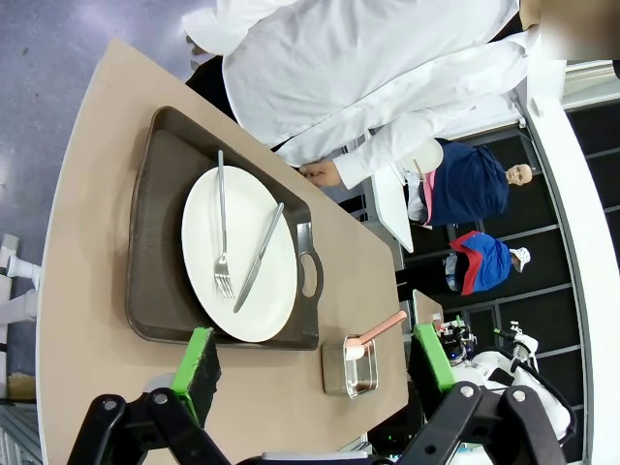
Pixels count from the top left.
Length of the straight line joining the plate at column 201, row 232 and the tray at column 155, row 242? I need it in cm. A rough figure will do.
About 7 centimetres apart.
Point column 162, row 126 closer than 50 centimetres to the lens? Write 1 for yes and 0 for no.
1
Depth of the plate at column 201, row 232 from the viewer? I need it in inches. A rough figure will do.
17 inches, roughly.
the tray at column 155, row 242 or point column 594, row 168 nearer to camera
The closer one is the tray at column 155, row 242.
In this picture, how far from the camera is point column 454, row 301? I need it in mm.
About 4507 millimetres from the camera.
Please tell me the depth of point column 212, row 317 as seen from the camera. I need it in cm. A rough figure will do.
I'd estimate 41 centimetres.
